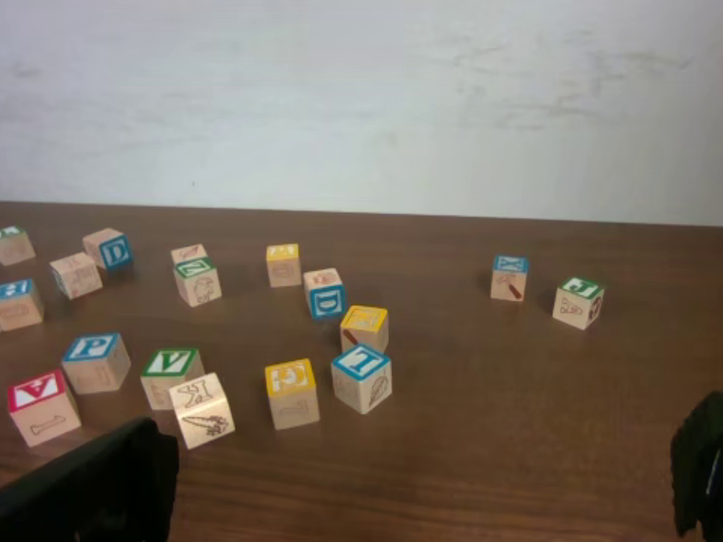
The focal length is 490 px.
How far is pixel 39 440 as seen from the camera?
0.335 m

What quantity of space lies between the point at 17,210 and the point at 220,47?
0.389 meters

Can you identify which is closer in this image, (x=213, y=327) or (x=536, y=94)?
(x=213, y=327)

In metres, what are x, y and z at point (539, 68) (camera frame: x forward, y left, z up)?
(0.530, -0.201, 0.227)

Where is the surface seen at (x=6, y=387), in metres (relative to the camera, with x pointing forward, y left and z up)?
(0.388, 0.265, -0.088)

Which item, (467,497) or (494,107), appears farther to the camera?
(494,107)

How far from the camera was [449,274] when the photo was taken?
502 millimetres

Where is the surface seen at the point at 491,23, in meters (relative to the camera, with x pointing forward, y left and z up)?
(0.518, -0.142, 0.270)

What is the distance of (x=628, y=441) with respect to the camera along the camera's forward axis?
301 millimetres

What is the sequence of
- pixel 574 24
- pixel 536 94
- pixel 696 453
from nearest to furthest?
pixel 696 453
pixel 574 24
pixel 536 94

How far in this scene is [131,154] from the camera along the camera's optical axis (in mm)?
677

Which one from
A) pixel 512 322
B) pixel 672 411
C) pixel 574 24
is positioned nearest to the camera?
pixel 672 411

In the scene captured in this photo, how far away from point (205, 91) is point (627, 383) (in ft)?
1.842

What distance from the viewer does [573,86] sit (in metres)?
0.533

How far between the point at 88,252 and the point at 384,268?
0.317 meters

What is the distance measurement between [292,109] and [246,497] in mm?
459

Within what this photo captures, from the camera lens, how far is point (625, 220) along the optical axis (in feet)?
1.962

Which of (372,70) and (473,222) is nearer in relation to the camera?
(372,70)

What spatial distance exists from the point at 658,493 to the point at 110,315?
45.8 centimetres

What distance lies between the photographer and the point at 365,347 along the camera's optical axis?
35.5cm

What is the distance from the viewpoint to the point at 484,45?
0.530m

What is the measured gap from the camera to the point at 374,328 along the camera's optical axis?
14.75 inches

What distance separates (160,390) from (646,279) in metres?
0.455
